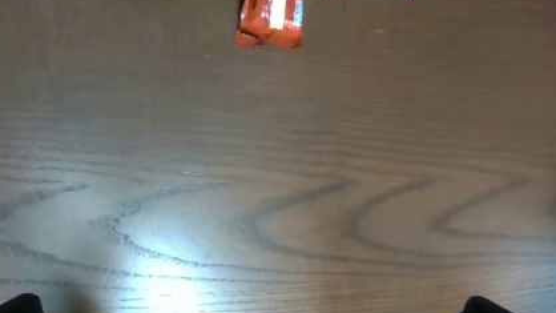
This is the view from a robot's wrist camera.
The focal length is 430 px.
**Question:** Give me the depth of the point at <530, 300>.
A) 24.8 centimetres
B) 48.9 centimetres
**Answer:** B)

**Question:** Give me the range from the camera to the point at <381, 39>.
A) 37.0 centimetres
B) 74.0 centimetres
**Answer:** A)

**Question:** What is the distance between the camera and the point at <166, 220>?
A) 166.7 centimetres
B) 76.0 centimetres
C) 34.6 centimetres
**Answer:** C)

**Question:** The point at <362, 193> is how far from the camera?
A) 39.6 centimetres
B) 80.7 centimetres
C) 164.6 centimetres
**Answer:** A)

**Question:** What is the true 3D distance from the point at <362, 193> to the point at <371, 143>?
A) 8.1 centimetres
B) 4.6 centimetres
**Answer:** B)

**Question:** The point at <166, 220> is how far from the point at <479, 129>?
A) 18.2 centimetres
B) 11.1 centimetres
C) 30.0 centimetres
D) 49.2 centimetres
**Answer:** C)

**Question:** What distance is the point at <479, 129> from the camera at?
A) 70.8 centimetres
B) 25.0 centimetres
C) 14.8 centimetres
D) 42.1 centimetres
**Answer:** D)

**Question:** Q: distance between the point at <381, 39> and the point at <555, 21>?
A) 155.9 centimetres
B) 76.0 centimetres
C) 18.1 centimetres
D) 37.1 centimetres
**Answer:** C)

